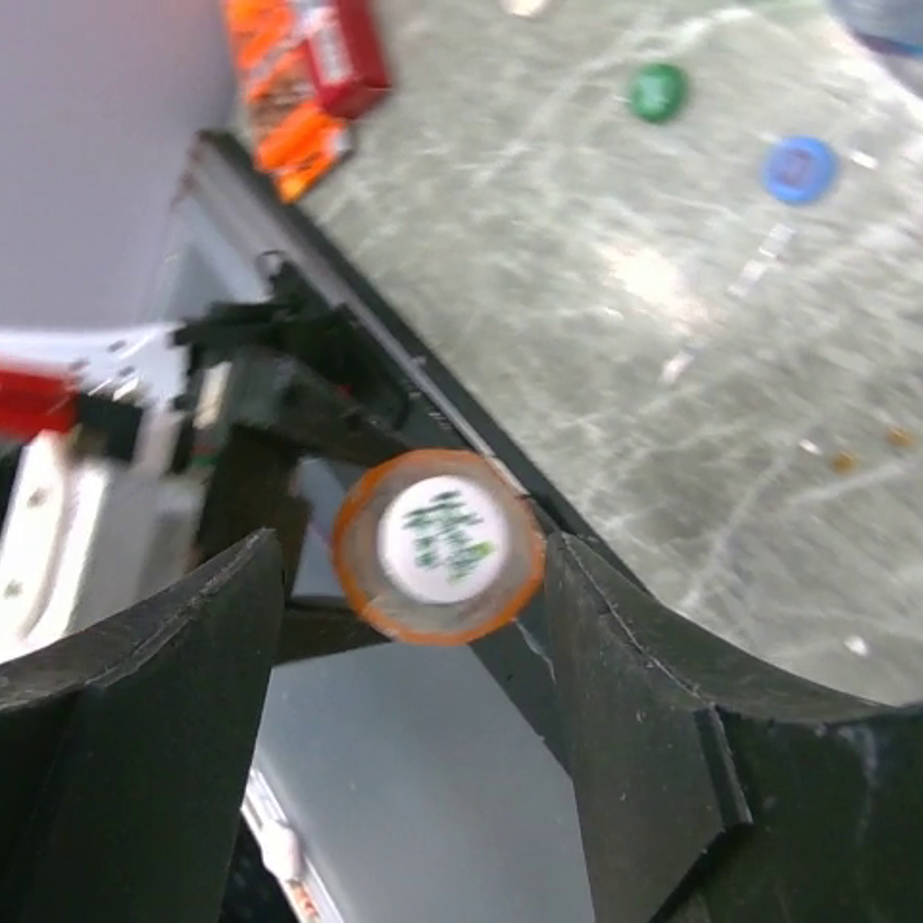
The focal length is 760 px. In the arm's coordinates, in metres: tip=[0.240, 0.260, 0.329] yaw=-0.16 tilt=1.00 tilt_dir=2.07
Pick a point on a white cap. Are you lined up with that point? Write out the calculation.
White cap: at (443, 537)
Where the gripper would land, going straight down: (873, 426)
Gap right in the picture: about -0.016 m
Gap up in the picture: about -0.005 m
Picture right, in the arm's axes = (cos(yaw), sin(yaw)) = (cos(-0.16), sin(-0.16)) = (0.987, -0.159)
Picture up, in the arm's axes = (-sin(yaw), cos(yaw)) = (0.159, 0.987)
Move = gap right * picture right + gap up * picture up = -0.016 * (0.987, -0.159) + (-0.005) * (0.159, 0.987) = (-0.017, -0.002) m
Goal = tip + move = (0.240, 0.260) + (-0.017, -0.002) = (0.223, 0.258) m
Length of the move = sqrt((-0.017)^2 + (-0.002)^2) = 0.017 m
Lined up (within 0.02 m)? 0.017 < 0.02, so yes
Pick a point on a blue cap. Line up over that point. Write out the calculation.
Blue cap: at (800, 168)
Where the gripper would land, going straight down: (873, 426)
Gap right in the picture: about -0.040 m
Gap up in the picture: about 0.128 m
Picture right, in the arm's axes = (cos(yaw), sin(yaw)) = (cos(-0.16), sin(-0.16)) = (0.987, -0.159)
Picture up, in the arm's axes = (-sin(yaw), cos(yaw)) = (0.159, 0.987)
Move = gap right * picture right + gap up * picture up = -0.040 * (0.987, -0.159) + 0.128 * (0.159, 0.987) = (-0.019, 0.133) m
Goal = tip + move = (0.240, 0.260) + (-0.019, 0.133) = (0.221, 0.393) m
Length of the move = sqrt((-0.019)^2 + 0.133^2) = 0.134 m
Lined up already (within 0.02 m)? 0.134 >= 0.02, so no
